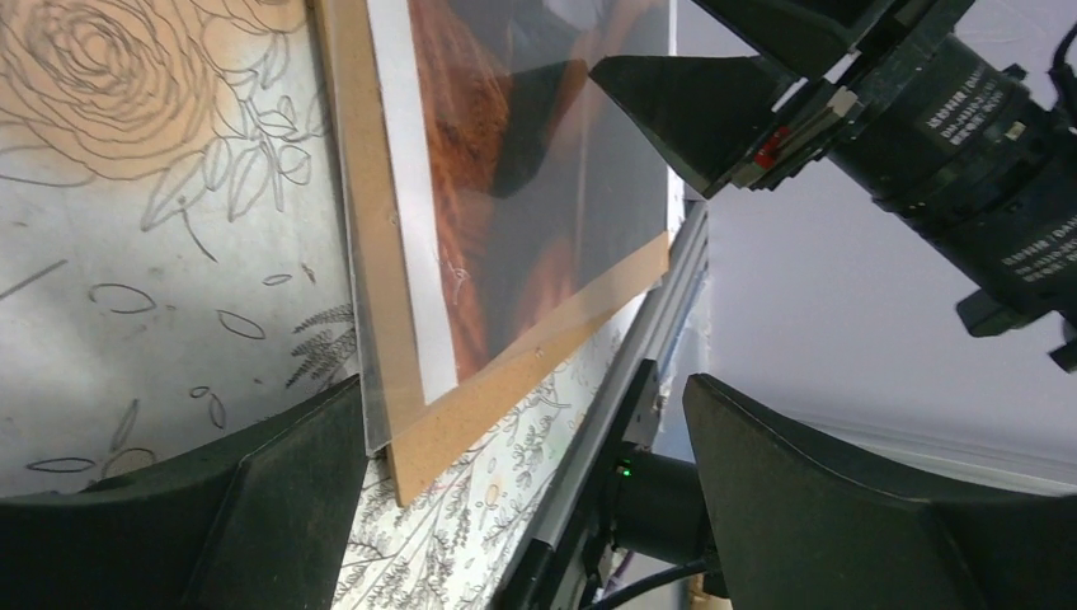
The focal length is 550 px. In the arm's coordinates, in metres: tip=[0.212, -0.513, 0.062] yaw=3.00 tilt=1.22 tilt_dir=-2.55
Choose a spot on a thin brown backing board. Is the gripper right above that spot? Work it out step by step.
Thin brown backing board: pixel (438, 428)
Spot straight below the gripper: (414, 359)
Error right in the image ≈ 0.010 m
Error up in the image ≈ -0.027 m
Image right, in the arm's axes = (cos(yaw), sin(yaw)) = (cos(3.00), sin(3.00)) = (-0.990, 0.141)
Image up, in the arm's axes = (-sin(yaw), cos(yaw)) = (-0.141, -0.990)
Move = error right * image right + error up * image up = 0.010 * (-0.990, 0.141) + (-0.027) * (-0.141, -0.990) = (-0.006, 0.028) m
New position = tip + move = (0.212, -0.513) + (-0.006, 0.028) = (0.206, -0.485) m
Distance to move = sqrt((-0.006)^2 + 0.028^2) = 0.029 m
Lined up (within 0.02 m)? 0.029 >= 0.02, so no
